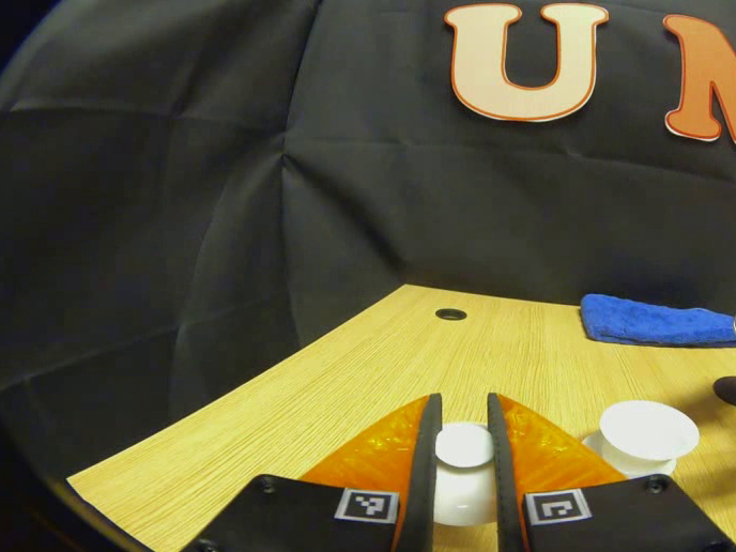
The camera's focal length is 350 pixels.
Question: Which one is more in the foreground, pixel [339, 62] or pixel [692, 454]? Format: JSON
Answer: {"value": "pixel [692, 454]"}

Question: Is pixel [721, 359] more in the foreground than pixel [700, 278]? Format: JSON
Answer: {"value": true}

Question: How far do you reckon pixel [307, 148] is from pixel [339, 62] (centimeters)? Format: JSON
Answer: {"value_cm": 23.2}

